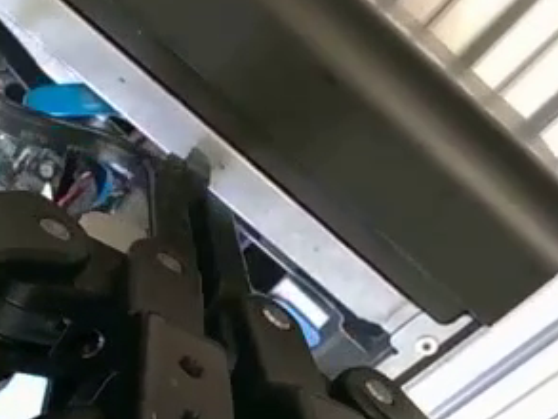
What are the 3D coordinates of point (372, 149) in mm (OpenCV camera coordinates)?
(18, -12, 160)

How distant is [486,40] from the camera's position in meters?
0.304

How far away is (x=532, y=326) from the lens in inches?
13.87

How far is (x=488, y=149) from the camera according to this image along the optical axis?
6.46 inches

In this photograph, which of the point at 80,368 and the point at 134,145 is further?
the point at 134,145

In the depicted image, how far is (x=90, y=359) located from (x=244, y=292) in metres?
0.033

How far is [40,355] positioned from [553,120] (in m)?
0.258

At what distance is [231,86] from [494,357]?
24.9 cm

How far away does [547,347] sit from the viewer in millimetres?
355

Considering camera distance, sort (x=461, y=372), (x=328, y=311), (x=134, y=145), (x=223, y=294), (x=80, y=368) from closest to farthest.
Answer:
1. (x=80, y=368)
2. (x=223, y=294)
3. (x=134, y=145)
4. (x=328, y=311)
5. (x=461, y=372)

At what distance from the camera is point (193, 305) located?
0.112 metres

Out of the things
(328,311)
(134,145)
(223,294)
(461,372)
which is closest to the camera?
(223,294)

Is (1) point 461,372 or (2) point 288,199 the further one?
(1) point 461,372

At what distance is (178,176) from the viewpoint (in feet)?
0.525

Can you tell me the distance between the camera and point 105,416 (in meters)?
0.087

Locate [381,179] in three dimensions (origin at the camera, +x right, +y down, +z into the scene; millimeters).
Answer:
(21, -6, 162)

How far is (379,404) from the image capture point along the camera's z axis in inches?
4.62

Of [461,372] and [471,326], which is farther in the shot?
[461,372]

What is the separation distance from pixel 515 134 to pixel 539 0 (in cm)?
14.9

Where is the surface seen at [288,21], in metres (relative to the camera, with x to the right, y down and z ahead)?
(0.001, -0.037, 0.153)

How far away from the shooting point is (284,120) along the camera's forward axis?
159 millimetres
